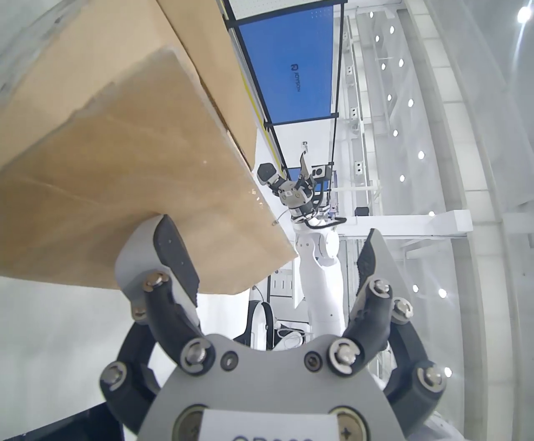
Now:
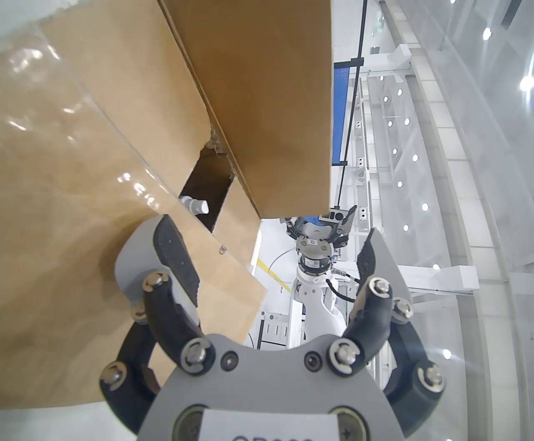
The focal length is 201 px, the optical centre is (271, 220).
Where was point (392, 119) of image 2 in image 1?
[385, 61]
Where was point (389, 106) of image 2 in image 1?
[381, 46]
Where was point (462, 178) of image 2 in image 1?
[458, 122]
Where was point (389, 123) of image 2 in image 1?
[383, 66]
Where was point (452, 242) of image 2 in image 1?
[447, 187]
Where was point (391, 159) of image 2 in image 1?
[386, 107]
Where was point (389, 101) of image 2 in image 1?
[380, 40]
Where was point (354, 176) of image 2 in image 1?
[348, 129]
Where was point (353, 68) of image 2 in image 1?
[337, 6]
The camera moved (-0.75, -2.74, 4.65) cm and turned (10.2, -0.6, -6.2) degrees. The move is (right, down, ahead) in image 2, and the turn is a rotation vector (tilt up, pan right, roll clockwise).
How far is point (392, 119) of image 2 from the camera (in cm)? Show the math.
Match in image 1: (385, 61)
Lens distortion: too large to triangulate
Estimated depth: about 726.2 cm
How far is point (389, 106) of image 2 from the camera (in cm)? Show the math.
Match in image 1: (381, 46)
Lens distortion: too large to triangulate
Estimated depth: about 739.0 cm
